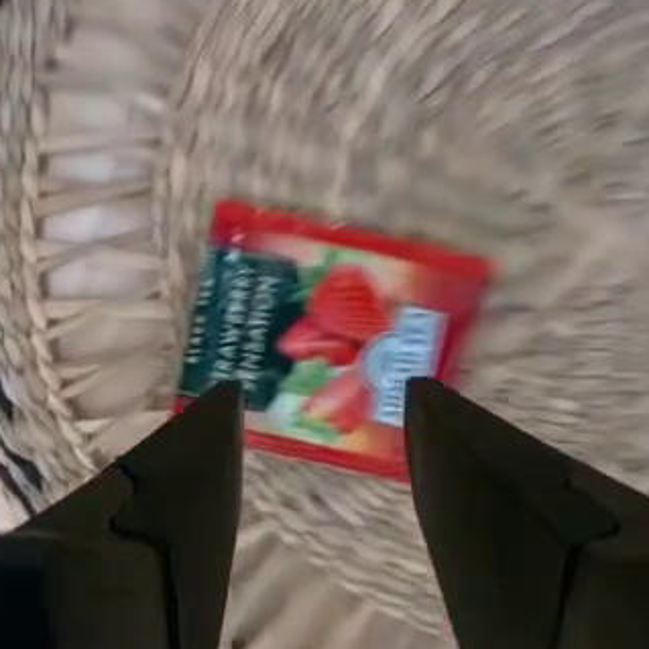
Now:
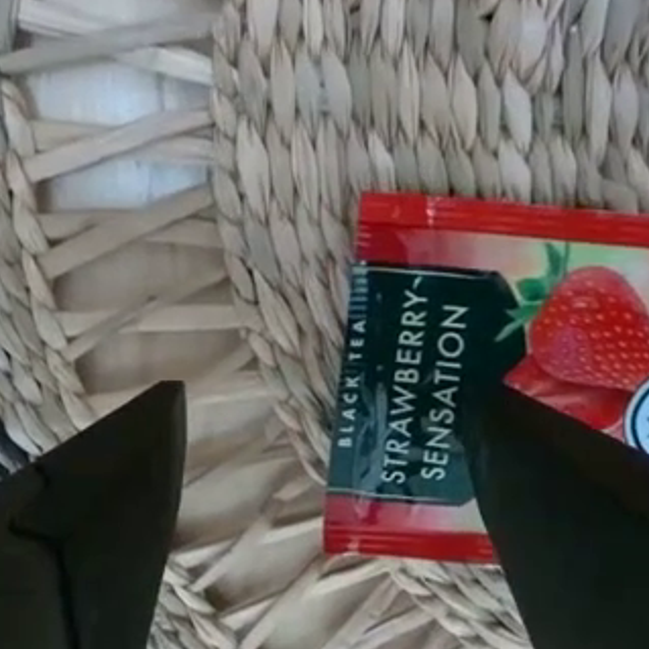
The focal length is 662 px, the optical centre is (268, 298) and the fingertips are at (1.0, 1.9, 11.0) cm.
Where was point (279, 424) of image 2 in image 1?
[166, 339]
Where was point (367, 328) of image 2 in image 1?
[214, 284]
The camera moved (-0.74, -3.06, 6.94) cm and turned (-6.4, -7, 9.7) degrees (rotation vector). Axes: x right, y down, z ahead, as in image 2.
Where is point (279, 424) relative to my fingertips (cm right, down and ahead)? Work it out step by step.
In image 1: (166, 339)
Lens distortion: small
With the camera's turn undone = (166, 339) rotated by (6.4, 7, -9.7) degrees = (249, 275)
Disparity in y = 275 - 424 = -149 px
Pixels from centre = 275 - 298 = -23 px
Depth = (focal length * move down - pixels from centre * move ahead) / disparity = (662 * (-3.06) - (-23) * 6.94) / (-149) = (-2025.72 - (-159.62)) / (-149) = -1866.1 / (-149) = 12.5 cm
Right of the camera = (x - centre x) * depth / focal length = (279 - 268) * 12.5 / 662 = 0.2 cm
Down from the camera = (y - centre y) * depth / focal length = (424 - 298) * 12.5 / 662 = 2.4 cm
Offset = (right, down, depth) - fingertips = (0.2, 2.4, 12.5) - (1.0, 1.9, 11.0) = (-0.8, 0.5, 1.5) cm
Between the fingers? maybe
